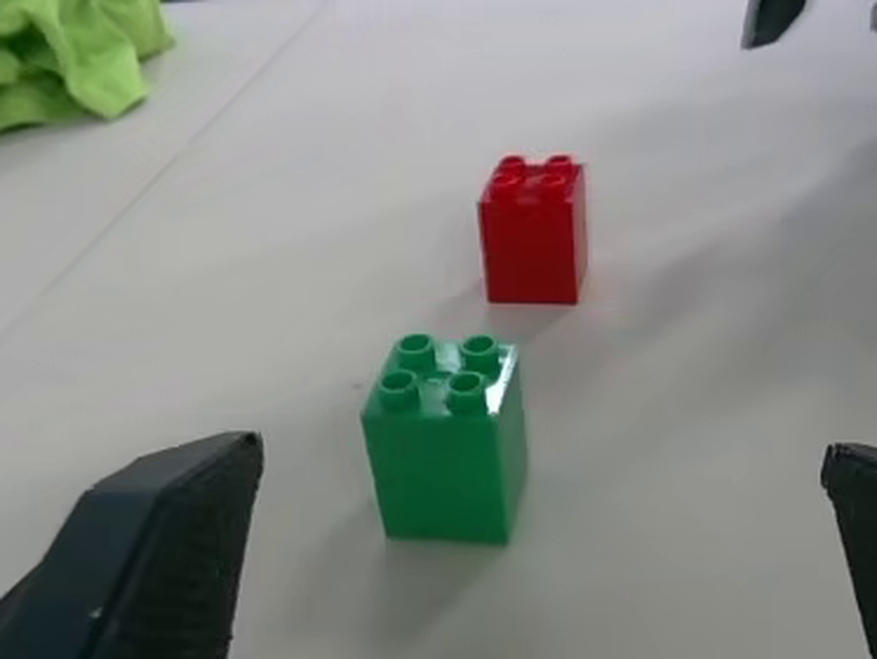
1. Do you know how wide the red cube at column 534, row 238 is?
0.034 m.
